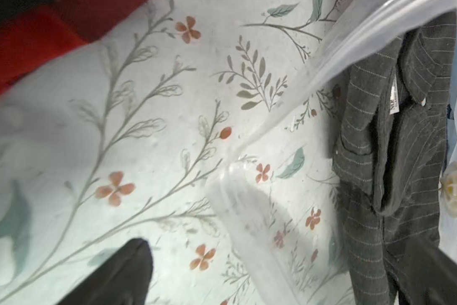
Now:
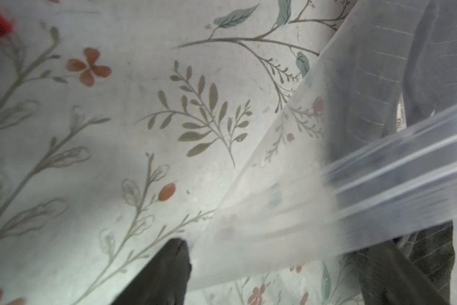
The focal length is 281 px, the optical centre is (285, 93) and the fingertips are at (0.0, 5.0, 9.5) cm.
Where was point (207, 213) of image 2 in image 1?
[250, 157]
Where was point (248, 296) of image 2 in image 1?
[273, 236]
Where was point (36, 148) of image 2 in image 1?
[153, 79]
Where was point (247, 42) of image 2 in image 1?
[288, 30]
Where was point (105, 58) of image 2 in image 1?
[198, 25]
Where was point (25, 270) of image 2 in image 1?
[137, 164]
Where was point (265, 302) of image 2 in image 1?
[285, 245]
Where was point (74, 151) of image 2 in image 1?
[173, 87]
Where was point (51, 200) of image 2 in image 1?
[157, 118]
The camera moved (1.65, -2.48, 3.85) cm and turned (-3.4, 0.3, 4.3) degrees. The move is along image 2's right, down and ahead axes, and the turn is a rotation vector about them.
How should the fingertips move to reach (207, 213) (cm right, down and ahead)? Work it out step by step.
Same point in image 1: (250, 157)
Lens distortion: small
With the camera's turn undone = (250, 157) rotated by (3.4, -0.3, -4.3) degrees = (253, 142)
Disparity in y = 142 - 213 = -71 px
Pixels from centre = 142 - 93 = 49 px
Depth = (focal length * move down - pixels from centre * move ahead) / disparity = (281 * (-2.48) - 49 * 3.85) / (-71) = (-696.88 - 188.65) / (-71) = -885.53 / (-71) = 12.5 cm
Right of the camera: about -3.4 cm
Down from the camera: about 5.0 cm
Offset = (right, down, depth) - fingertips = (-3.4, 5.0, 12.5) - (0.0, 5.0, 9.5) = (-3.4, 0.0, 3.0) cm
Would the fingertips close on that exact spot? no
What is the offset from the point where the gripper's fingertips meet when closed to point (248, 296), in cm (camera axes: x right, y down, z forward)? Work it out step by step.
Same point in image 1: (273, 236)
Lens distortion: small
With the camera's turn undone = (273, 236) rotated by (3.4, -0.3, -4.3) degrees = (282, 216)
Disparity in y = 216 - 296 = -80 px
Pixels from centre = 216 - 93 = 123 px
Depth = (focal length * move down - pixels from centre * move ahead) / disparity = (281 * (-2.48) - 123 * 3.85) / (-80) = (-696.88 - 473.55) / (-80) = -1170.43 / (-80) = 14.6 cm
Right of the camera: about -1.9 cm
Down from the camera: about 9.9 cm
Offset = (right, down, depth) - fingertips = (-1.9, 9.9, 14.6) - (0.0, 5.0, 9.5) = (-1.9, 4.9, 5.1) cm
Would the fingertips close on that exact spot? no
